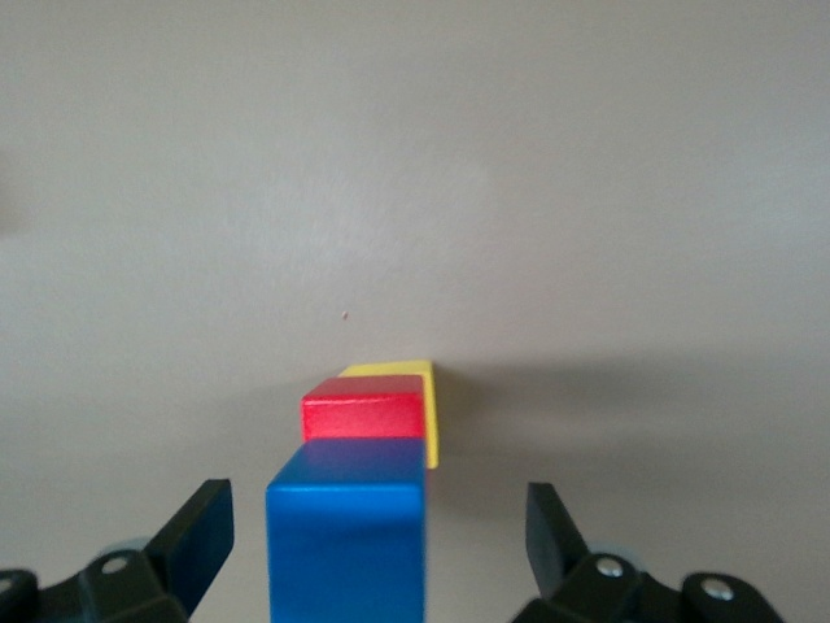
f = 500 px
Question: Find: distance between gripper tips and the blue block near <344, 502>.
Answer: 1.6 cm

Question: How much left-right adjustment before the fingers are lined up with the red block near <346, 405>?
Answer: left 1.8 cm

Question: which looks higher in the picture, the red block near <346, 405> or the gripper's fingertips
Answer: the red block near <346, 405>

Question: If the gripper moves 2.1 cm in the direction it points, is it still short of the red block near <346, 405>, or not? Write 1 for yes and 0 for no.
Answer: 1

